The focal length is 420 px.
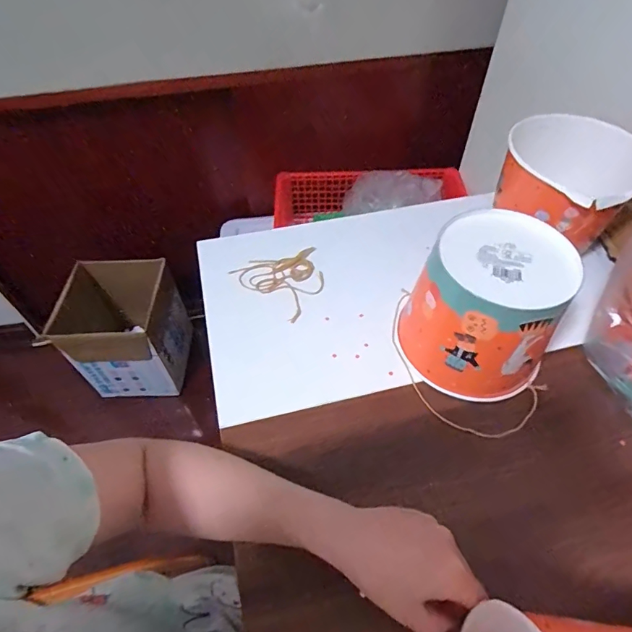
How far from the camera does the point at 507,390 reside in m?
0.445

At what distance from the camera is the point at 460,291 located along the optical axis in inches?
14.71

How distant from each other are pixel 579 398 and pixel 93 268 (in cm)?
108.3

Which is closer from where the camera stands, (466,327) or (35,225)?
(466,327)

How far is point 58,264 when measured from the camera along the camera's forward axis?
1.128m

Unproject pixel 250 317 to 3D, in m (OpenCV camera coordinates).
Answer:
(-0.079, 0.002, 0.507)

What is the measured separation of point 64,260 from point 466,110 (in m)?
1.143

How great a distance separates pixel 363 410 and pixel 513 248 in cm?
22.0

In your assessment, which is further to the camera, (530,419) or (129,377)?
(129,377)

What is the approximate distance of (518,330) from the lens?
367mm

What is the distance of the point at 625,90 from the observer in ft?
3.196

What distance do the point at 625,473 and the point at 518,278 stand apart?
0.219m

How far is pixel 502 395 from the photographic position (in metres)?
0.444

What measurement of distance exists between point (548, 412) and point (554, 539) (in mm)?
125

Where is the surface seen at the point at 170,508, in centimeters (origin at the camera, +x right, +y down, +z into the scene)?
(-11.8, 15.6, 34.1)

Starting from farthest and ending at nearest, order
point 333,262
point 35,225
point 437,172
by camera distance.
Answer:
point 437,172, point 35,225, point 333,262

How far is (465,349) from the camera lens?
1.314ft

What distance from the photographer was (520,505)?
382 mm

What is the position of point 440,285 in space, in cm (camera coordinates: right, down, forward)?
(11.7, -2.8, 39.3)

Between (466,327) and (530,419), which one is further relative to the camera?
(530,419)

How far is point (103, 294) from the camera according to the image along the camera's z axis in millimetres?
1052

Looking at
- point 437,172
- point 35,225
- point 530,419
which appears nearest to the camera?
point 530,419

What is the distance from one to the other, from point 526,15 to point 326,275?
31.12 inches
